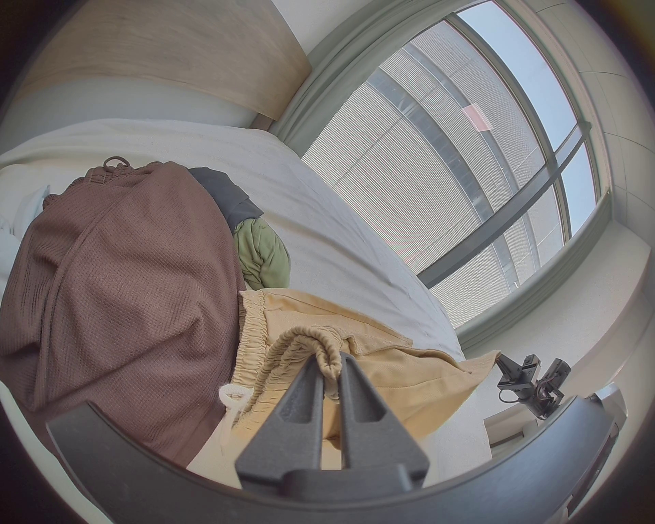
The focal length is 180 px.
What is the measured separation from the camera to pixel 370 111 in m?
0.87

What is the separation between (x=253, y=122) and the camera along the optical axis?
80.2 centimetres

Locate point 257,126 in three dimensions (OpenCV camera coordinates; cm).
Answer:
(-41.3, -79.9, 83.6)

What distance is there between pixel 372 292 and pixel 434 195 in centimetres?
102.7

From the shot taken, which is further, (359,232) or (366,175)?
(366,175)

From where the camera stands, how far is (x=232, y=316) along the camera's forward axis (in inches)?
6.78

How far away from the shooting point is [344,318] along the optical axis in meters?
0.33

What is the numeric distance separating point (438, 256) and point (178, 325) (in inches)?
64.43

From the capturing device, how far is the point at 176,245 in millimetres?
138

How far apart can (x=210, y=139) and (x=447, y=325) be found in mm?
1574

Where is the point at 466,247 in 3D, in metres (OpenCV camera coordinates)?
(1.106, -0.122, 1.185)

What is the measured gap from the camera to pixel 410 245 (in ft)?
4.37

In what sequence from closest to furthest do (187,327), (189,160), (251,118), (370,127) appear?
(187,327), (189,160), (251,118), (370,127)

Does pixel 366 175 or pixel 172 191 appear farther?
pixel 366 175

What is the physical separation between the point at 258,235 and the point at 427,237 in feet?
4.47

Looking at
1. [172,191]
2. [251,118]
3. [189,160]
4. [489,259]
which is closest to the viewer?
[172,191]

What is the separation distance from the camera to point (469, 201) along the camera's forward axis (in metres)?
1.06

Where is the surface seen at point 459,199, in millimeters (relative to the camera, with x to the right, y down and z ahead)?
(974, -465, 1074)

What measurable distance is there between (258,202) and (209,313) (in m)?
0.30

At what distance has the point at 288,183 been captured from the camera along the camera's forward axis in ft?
1.89

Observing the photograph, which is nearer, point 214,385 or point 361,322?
point 214,385

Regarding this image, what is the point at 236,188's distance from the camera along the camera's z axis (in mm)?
266

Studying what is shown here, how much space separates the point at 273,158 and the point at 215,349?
71.9 centimetres
